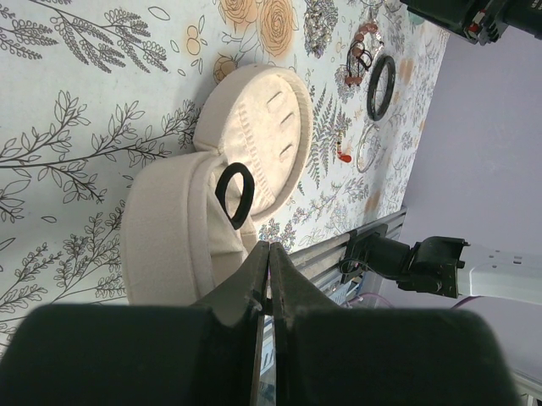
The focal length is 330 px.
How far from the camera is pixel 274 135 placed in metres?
0.219

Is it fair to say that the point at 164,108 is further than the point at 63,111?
Yes

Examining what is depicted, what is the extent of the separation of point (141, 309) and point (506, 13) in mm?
408

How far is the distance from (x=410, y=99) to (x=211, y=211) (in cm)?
52.0

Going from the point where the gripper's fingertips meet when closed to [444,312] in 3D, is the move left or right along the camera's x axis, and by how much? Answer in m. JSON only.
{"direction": "right", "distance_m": 0.022}

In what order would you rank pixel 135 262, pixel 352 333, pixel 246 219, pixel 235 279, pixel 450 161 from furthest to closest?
pixel 450 161
pixel 246 219
pixel 135 262
pixel 235 279
pixel 352 333

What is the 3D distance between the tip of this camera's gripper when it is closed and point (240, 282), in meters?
0.054

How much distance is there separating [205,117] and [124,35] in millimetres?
51

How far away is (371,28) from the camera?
324 mm

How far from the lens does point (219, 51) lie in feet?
0.592

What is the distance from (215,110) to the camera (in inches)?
6.70

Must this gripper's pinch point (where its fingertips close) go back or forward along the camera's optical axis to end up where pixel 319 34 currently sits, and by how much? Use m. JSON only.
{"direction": "forward", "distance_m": 0.109}

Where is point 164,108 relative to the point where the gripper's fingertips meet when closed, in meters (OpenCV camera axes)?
(-0.050, -0.067, 0.012)

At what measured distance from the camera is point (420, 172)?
790mm

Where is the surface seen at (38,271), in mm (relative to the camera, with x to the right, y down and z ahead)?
(-96, 26, 134)

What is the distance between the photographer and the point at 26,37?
0.110m

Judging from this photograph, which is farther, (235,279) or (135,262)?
(135,262)

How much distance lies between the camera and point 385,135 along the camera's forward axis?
0.492 m

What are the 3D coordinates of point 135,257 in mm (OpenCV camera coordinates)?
(-50, 18, 119)

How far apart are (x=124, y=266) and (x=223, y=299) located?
0.056 meters

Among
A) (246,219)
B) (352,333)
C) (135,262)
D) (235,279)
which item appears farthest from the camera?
(246,219)

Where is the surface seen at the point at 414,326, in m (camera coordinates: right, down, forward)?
(0.015, 0.012, 0.034)

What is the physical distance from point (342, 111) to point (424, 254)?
273mm

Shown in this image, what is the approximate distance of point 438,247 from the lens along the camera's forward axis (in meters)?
0.490

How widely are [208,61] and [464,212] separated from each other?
76.0cm

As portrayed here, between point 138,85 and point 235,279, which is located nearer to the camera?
point 235,279

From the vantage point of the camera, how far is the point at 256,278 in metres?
0.099
